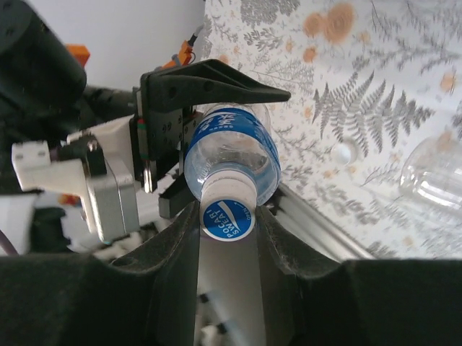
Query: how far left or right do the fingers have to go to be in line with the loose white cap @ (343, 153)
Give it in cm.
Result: right: 15.0 cm
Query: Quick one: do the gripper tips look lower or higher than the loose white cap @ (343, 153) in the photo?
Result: lower
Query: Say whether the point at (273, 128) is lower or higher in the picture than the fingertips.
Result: higher
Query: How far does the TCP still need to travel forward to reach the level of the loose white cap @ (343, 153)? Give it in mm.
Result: about 186 mm
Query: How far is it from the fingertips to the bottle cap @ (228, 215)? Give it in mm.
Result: about 9 mm
